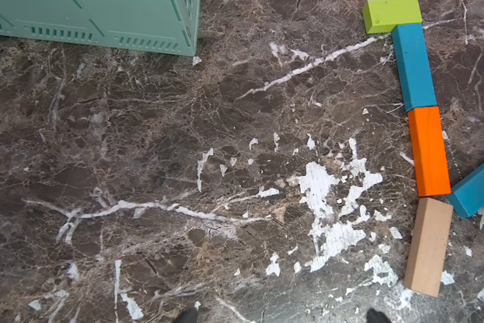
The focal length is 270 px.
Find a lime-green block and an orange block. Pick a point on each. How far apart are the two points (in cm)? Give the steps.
Lime-green block: pixel (388, 13), depth ≈ 29.2 cm
Orange block: pixel (429, 156), depth ≈ 27.9 cm
Gap across the image ≈ 15.3 cm
Depth gap = 29.2 - 27.9 = 1.3 cm
Total distance = sqrt(gap across the image^2 + depth gap^2) = sqrt(15.3^2 + 1.3^2) = 15.4 cm
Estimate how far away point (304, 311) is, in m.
0.262
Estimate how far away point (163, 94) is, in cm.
27.1
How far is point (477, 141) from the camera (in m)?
0.303
